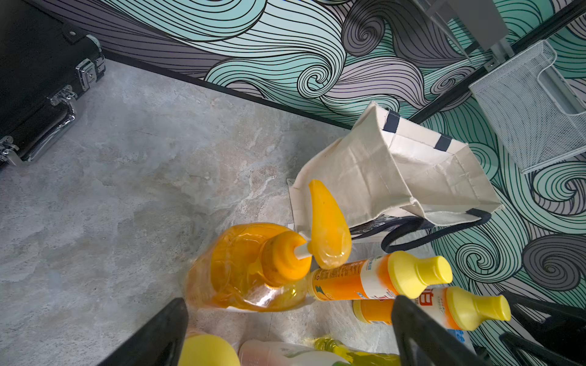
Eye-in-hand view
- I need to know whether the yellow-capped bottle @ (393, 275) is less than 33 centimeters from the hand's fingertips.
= yep
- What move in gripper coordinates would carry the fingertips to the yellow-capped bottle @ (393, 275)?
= right by 13.2 centimeters / down by 12.1 centimeters / forward by 12.1 centimeters
